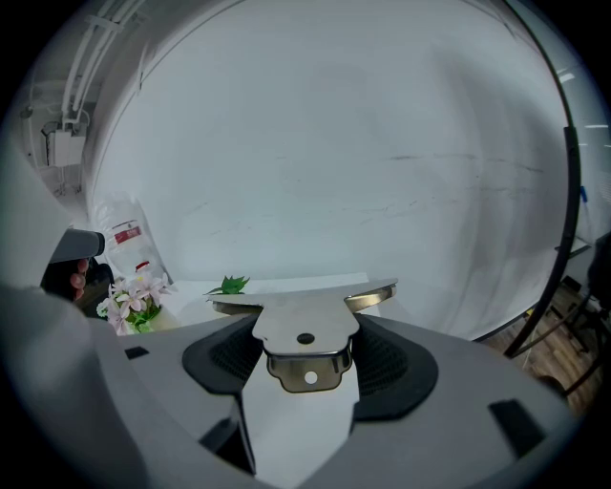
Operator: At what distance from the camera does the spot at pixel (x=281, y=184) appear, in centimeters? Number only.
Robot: 41.3
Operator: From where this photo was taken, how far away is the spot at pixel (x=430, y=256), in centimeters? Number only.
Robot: 39.7
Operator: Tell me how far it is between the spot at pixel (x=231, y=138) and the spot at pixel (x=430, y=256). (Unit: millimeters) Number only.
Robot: 771
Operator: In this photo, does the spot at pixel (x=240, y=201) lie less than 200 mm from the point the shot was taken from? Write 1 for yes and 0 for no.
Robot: 0
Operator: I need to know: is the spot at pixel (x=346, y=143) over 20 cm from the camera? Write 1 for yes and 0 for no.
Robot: 1
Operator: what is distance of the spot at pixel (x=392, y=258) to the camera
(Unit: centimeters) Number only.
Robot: 42.4
